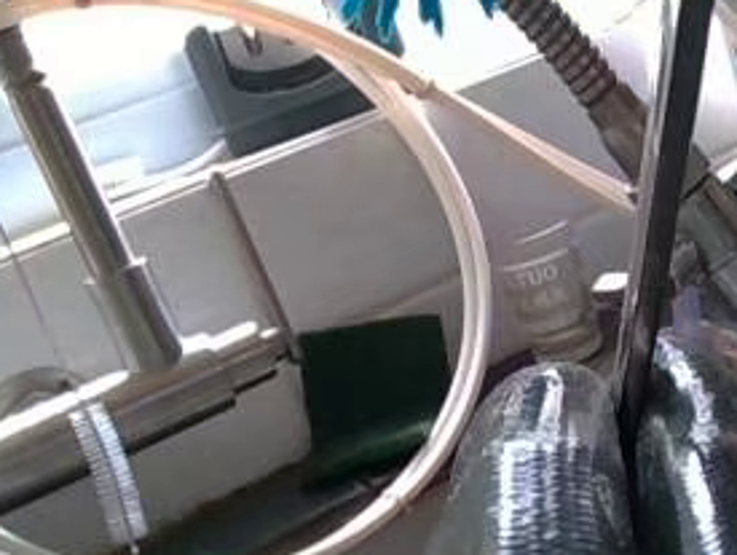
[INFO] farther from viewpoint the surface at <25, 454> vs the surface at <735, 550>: the surface at <25, 454>
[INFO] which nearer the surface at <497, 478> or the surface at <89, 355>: the surface at <497, 478>
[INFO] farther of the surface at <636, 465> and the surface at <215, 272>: the surface at <215, 272>
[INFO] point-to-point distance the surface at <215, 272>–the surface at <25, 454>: 0.095 metres
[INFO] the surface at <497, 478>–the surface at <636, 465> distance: 0.014 metres
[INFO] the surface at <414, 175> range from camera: 0.470 metres
